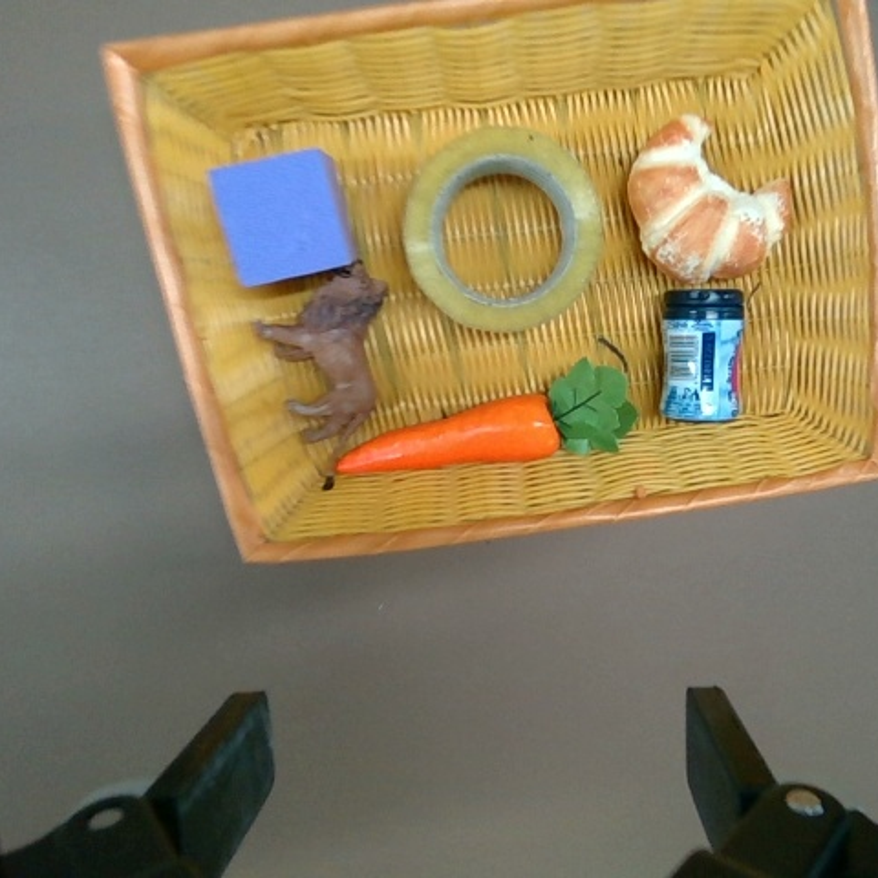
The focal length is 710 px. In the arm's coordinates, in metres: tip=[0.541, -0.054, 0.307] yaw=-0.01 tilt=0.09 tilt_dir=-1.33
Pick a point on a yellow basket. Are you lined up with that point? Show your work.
Yellow basket: pixel (374, 86)
Where the gripper would land: (494, 448)
Offset right in the image: about -0.064 m
Offset up in the image: about 0.208 m
Image right, in the arm's axes = (cos(yaw), sin(yaw)) = (cos(-0.01), sin(-0.01)) = (1.000, -0.010)
Image up, in the arm's axes = (-sin(yaw), cos(yaw)) = (0.010, 1.000)
Move = offset right * image right + offset up * image up = -0.064 * (1.000, -0.010) + 0.208 * (0.010, 1.000) = (-0.062, 0.209) m
Target = tip + move = (0.541, -0.054) + (-0.062, 0.209) = (0.479, 0.155) m
Distance to move = sqrt((-0.062)^2 + 0.209^2) = 0.218 m
Lined up (within 0.02 m)? 0.218 >= 0.02, so no
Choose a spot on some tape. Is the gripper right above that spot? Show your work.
Tape: pixel (480, 154)
Where the gripper would land: (494, 448)
Offset right in the image: about -0.005 m
Offset up in the image: about 0.168 m
Image right, in the arm's axes = (cos(yaw), sin(yaw)) = (cos(-0.01), sin(-0.01)) = (1.000, -0.010)
Image up, in the arm's axes = (-sin(yaw), cos(yaw)) = (0.010, 1.000)
Move = offset right * image right + offset up * image up = -0.005 * (1.000, -0.010) + 0.168 * (0.010, 1.000) = (-0.003, 0.168) m
Target = tip + move = (0.541, -0.054) + (-0.003, 0.168) = (0.538, 0.114) m
Distance to move = sqrt((-0.003)^2 + 0.168^2) = 0.168 m
Lined up (within 0.02 m)? 0.168 >= 0.02, so no
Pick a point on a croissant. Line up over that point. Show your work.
Croissant: pixel (708, 229)
Where the gripper would land: (494, 448)
Offset right in the image: about 0.124 m
Offset up in the image: about 0.127 m
Image right, in the arm's axes = (cos(yaw), sin(yaw)) = (cos(-0.01), sin(-0.01)) = (1.000, -0.010)
Image up, in the arm's axes = (-sin(yaw), cos(yaw)) = (0.010, 1.000)
Move = offset right * image right + offset up * image up = 0.124 * (1.000, -0.010) + 0.127 * (0.010, 1.000) = (0.125, 0.126) m
Target = tip + move = (0.541, -0.054) + (0.125, 0.126) = (0.666, 0.072) m
Distance to move = sqrt(0.125^2 + 0.126^2) = 0.177 m
Lined up before moving (within 0.02 m)? 0.177 >= 0.02, so no
